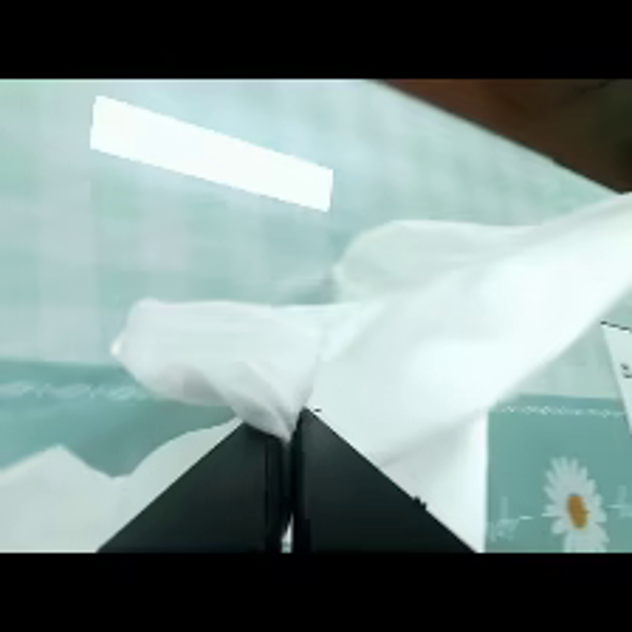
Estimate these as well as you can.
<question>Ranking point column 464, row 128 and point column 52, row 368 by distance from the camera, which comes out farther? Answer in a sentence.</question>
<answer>As for point column 464, row 128 and point column 52, row 368, the farther away is point column 464, row 128.</answer>
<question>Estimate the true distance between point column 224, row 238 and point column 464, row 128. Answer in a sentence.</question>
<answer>The estimated distance from point column 464, row 128 to point column 224, row 238 is 18.3 inches.</answer>
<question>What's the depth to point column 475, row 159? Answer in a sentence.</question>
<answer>The depth at point column 475, row 159 is 34.2 inches.</answer>
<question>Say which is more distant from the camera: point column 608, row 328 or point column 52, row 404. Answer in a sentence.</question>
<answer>Of point column 608, row 328 and point column 52, row 404, the camera is farther from point column 608, row 328.</answer>
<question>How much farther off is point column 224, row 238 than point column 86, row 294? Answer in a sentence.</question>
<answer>In this image, point column 224, row 238 is behind point column 86, row 294 by roughly 3.8 inches.</answer>
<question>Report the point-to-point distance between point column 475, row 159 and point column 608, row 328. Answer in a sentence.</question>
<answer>A straight line from point column 475, row 159 to point column 608, row 328 would be 12.1 inches long.</answer>
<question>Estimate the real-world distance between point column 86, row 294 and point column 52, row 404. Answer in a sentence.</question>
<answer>The actual distance between point column 86, row 294 and point column 52, row 404 is close to 3.2 inches.</answer>
